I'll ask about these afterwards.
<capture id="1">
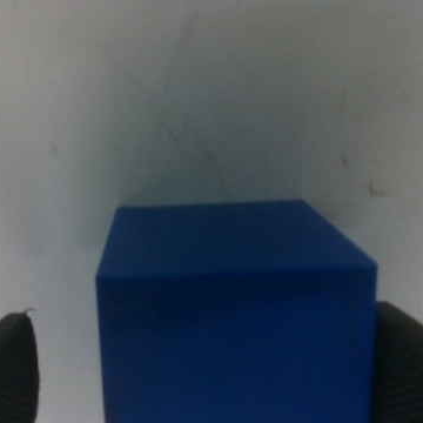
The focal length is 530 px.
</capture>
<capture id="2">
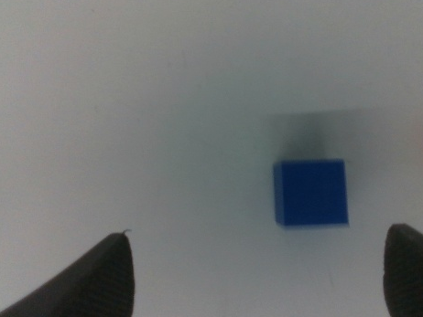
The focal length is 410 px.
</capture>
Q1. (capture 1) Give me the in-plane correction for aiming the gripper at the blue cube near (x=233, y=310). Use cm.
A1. right 0.6 centimetres / up 1.9 centimetres

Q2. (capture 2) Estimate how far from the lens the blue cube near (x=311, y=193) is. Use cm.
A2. 32.4 centimetres

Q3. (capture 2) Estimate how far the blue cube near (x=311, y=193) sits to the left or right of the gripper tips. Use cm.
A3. right 4.8 centimetres

